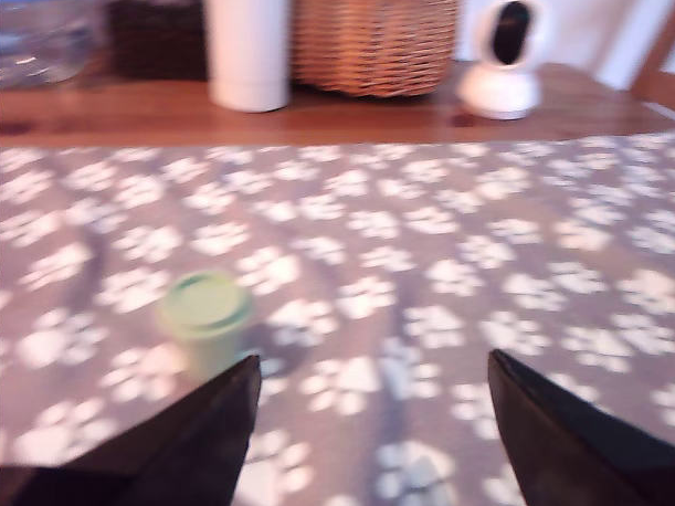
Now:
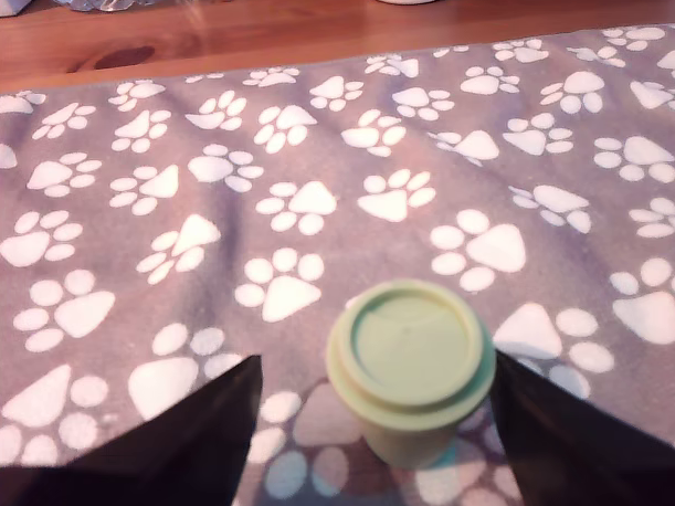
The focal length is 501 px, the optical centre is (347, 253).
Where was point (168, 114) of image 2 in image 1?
[47, 176]
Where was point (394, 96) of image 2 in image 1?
[226, 176]
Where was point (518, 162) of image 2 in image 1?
[303, 223]
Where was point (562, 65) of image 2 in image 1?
[344, 165]
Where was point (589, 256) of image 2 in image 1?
[333, 276]
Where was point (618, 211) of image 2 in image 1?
[356, 252]
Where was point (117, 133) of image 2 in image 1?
[2, 187]
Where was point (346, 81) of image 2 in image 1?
[192, 162]
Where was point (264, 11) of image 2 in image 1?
[132, 104]
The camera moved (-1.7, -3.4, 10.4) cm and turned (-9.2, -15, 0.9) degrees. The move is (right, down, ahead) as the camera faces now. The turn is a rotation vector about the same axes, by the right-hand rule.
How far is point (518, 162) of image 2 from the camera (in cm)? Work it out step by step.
Same point in image 1: (303, 223)
Lens distortion: small
With the camera's turn undone = (303, 223) rotated by (9.2, 15, -0.9) degrees = (435, 139)
Shift in x = 435 - 518 = -83 px
Pixels from centre = 435 - 347 = 88 px
Depth = (focal length × move right - pixels from centre × move ahead) / shift = (501 × (-1.7) - 88 × 10.4) / (-83) = (-851.7 - 915.2) / (-83) = -1766.9 / (-83) = 21.3 cm
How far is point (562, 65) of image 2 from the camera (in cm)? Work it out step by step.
Same point in image 1: (344, 165)
Lens distortion: small
With the camera's turn undone = (344, 165) rotated by (9.2, 15, -0.9) degrees = (479, 73)
Shift in x = 479 - 562 = -83 px
Pixels from centre = 479 - 347 = 132 px
Depth = (focal length × move right - pixels from centre × move ahead) / shift = (501 × (-1.7) - 132 × 10.4) / (-83) = (-851.7 - 1372.8) / (-83) = -2224.5 / (-83) = 26.8 cm
